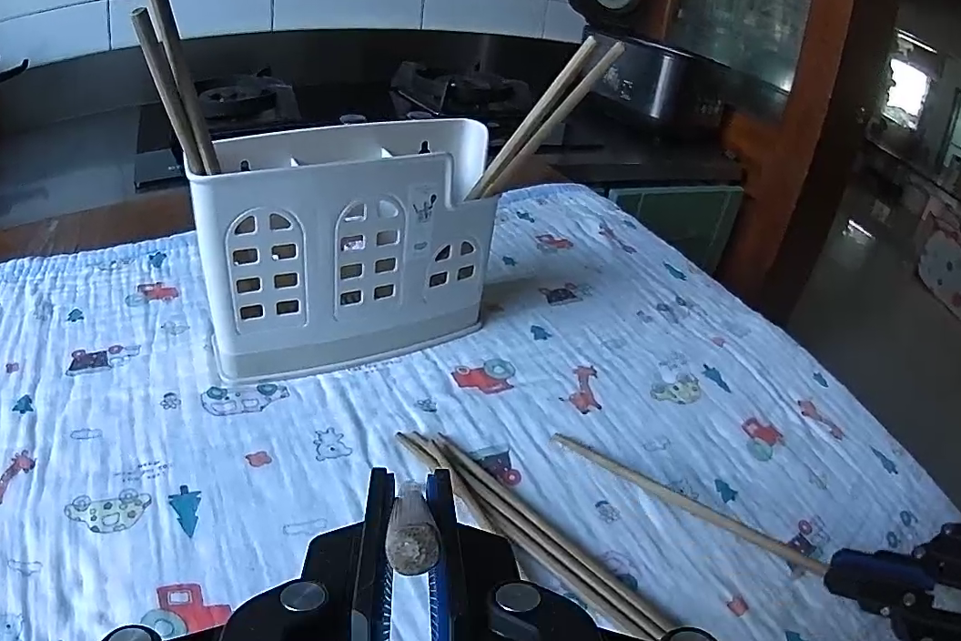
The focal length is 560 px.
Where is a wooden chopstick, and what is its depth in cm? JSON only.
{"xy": [156, 57], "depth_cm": 20.6}
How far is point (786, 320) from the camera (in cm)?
121.1
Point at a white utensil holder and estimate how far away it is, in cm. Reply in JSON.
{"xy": [342, 250], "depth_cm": 32.3}
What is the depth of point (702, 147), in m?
1.017
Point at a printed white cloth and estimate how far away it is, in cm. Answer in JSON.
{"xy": [54, 473], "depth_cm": 27.9}
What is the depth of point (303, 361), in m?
0.363
